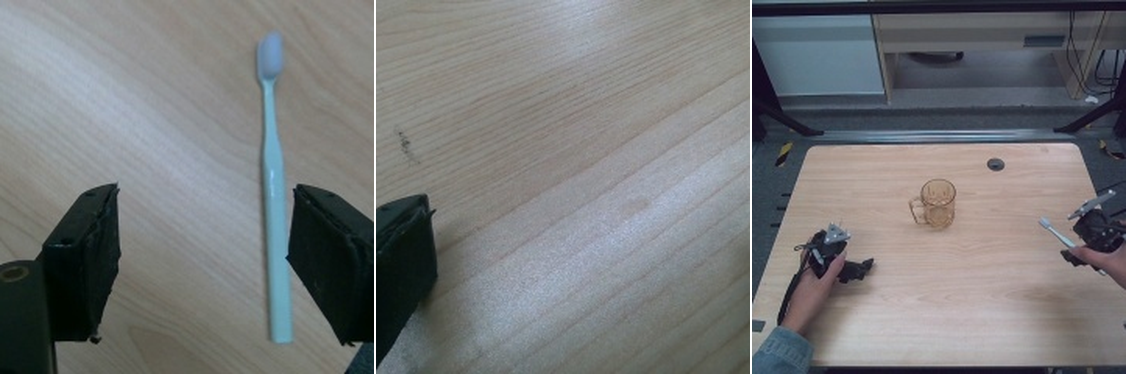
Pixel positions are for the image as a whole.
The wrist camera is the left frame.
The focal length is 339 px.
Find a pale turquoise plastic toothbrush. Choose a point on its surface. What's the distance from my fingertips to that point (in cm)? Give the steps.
Where the fingertips would meet: pixel (203, 212), depth ~ 11.2 cm
Pale turquoise plastic toothbrush: pixel (273, 170), depth ~ 20.7 cm
Ahead = object depth - fingertip depth = 20.7 - 11.2 = 9.5 cm
Right of the fingertips ~ 5.0 cm
Down from the fingertips ~ -1.9 cm
Distance = sqrt(ahead**2 + right**2 + down**2) = sqrt(9.5**2 + 5.0**2 + (-1.9)**2) = 10.9 cm
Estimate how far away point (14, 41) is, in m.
0.202
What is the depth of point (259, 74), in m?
0.213
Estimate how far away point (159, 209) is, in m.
0.200
